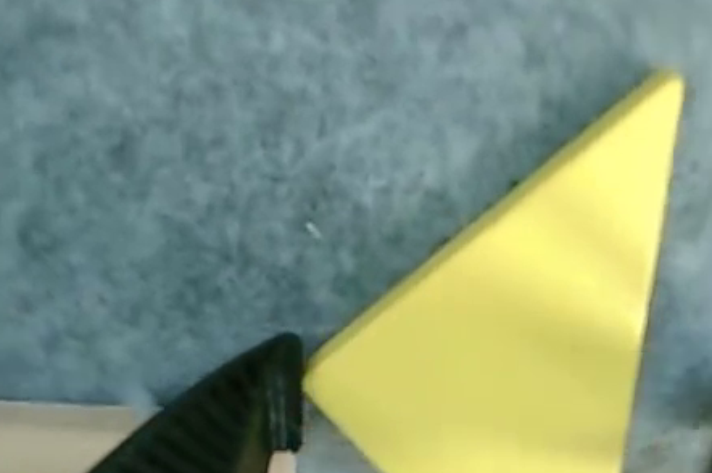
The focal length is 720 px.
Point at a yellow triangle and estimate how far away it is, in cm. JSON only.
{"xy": [484, 383], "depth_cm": 11.4}
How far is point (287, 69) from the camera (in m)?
0.108
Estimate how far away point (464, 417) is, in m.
0.116
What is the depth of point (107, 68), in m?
0.110
